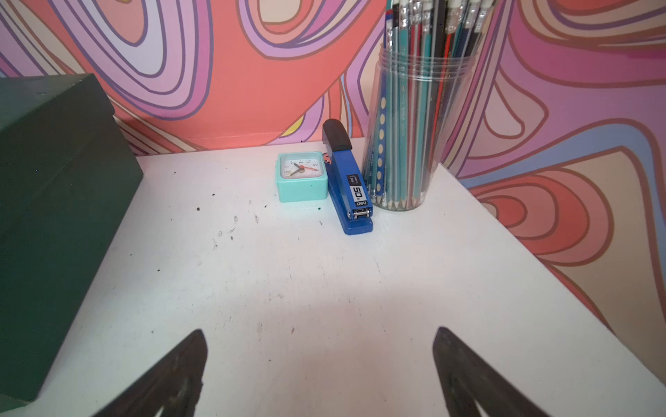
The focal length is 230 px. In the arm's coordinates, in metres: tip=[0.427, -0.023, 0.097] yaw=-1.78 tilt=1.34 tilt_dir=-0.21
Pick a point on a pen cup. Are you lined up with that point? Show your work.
Pen cup: pixel (419, 87)
Spot straight below the gripper: (318, 403)
Error right in the picture ~ 0.081 m
Error up in the picture ~ 0.178 m
Picture right, in the arm's axes = (cos(yaw), sin(yaw)) = (cos(-1.78), sin(-1.78)) = (-0.208, -0.978)
Picture up, in the arm's axes = (-sin(yaw), cos(yaw)) = (0.978, -0.208)
Move = error right * picture right + error up * picture up = 0.081 * (-0.208, -0.978) + 0.178 * (0.978, -0.208) = (0.157, -0.116) m
New position = tip + move = (0.427, -0.023) + (0.157, -0.116) = (0.584, -0.139) m
Length of the move = sqrt(0.157**2 + (-0.116)**2) = 0.195 m
Lined up (within 0.02 m)? 0.195 >= 0.02, so no
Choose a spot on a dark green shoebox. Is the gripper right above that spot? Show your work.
Dark green shoebox: pixel (70, 171)
Spot straight below the gripper: (318, 403)
Error right in the picture ~ -0.209 m
Error up in the picture ~ 0.123 m
Picture right, in the arm's axes = (cos(yaw), sin(yaw)) = (cos(-1.78), sin(-1.78)) = (-0.208, -0.978)
Picture up, in the arm's axes = (-sin(yaw), cos(yaw)) = (0.978, -0.208)
Move = error right * picture right + error up * picture up = -0.209 * (-0.208, -0.978) + 0.123 * (0.978, -0.208) = (0.164, 0.179) m
New position = tip + move = (0.427, -0.023) + (0.164, 0.179) = (0.591, 0.156) m
Length of the move = sqrt(0.164**2 + 0.179**2) = 0.243 m
Lined up (within 0.02 m)? 0.243 >= 0.02, so no
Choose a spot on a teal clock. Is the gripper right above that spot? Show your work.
Teal clock: pixel (301, 178)
Spot straight below the gripper: (318, 403)
Error right in the picture ~ -0.025 m
Error up in the picture ~ 0.197 m
Picture right, in the arm's axes = (cos(yaw), sin(yaw)) = (cos(-1.78), sin(-1.78)) = (-0.208, -0.978)
Picture up, in the arm's axes = (-sin(yaw), cos(yaw)) = (0.978, -0.208)
Move = error right * picture right + error up * picture up = -0.025 * (-0.208, -0.978) + 0.197 * (0.978, -0.208) = (0.198, -0.017) m
New position = tip + move = (0.427, -0.023) + (0.198, -0.017) = (0.625, -0.040) m
Length of the move = sqrt(0.198**2 + (-0.017)**2) = 0.199 m
Lined up (within 0.02 m)? 0.199 >= 0.02, so no
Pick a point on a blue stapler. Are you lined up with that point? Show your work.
Blue stapler: pixel (348, 190)
Spot straight below the gripper: (318, 403)
Error right in the picture ~ 0.027 m
Error up in the picture ~ 0.169 m
Picture right, in the arm's axes = (cos(yaw), sin(yaw)) = (cos(-1.78), sin(-1.78)) = (-0.208, -0.978)
Picture up, in the arm's axes = (-sin(yaw), cos(yaw)) = (0.978, -0.208)
Move = error right * picture right + error up * picture up = 0.027 * (-0.208, -0.978) + 0.169 * (0.978, -0.208) = (0.160, -0.062) m
New position = tip + move = (0.427, -0.023) + (0.160, -0.062) = (0.587, -0.085) m
Length of the move = sqrt(0.160**2 + (-0.062)**2) = 0.172 m
Lined up (within 0.02 m)? 0.172 >= 0.02, so no
